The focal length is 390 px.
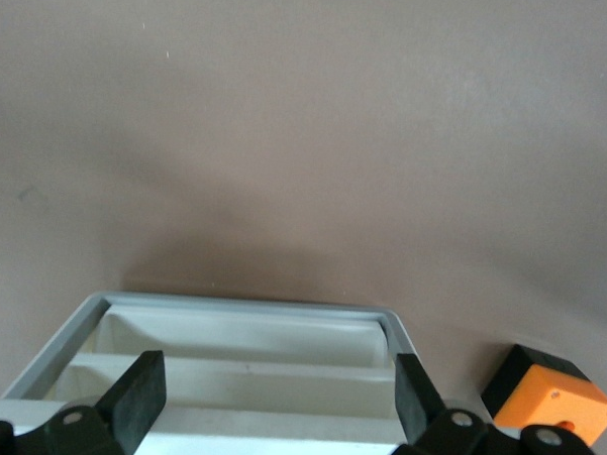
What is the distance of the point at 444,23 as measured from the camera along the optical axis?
29.5 centimetres

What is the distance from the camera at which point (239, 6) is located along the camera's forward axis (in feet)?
0.950

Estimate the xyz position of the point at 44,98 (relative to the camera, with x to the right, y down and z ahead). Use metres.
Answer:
(-0.207, -0.103, 0.311)

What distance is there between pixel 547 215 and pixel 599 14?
0.526 feet

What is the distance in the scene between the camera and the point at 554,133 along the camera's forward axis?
324 mm

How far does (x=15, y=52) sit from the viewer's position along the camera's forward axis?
300mm

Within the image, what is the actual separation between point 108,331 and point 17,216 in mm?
131

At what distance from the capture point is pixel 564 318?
15.23 inches

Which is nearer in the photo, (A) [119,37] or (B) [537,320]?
(A) [119,37]

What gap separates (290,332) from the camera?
1.187ft

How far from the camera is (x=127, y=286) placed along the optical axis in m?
0.371

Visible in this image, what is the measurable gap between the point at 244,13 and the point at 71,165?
191mm

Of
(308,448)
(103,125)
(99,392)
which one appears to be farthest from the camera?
(103,125)

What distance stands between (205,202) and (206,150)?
0.045 m

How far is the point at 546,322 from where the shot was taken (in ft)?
1.273

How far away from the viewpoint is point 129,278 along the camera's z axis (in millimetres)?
368

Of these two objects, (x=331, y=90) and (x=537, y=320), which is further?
(x=537, y=320)

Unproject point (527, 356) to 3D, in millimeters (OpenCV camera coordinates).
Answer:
(221, 128, 382)

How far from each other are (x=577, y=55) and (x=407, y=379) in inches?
12.18

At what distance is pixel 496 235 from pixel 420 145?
11.3cm

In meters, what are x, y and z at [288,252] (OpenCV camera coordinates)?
(-0.014, 0.023, 0.360)

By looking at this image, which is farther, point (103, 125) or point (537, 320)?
point (537, 320)

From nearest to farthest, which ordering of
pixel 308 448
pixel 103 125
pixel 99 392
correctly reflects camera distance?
pixel 308 448 → pixel 99 392 → pixel 103 125
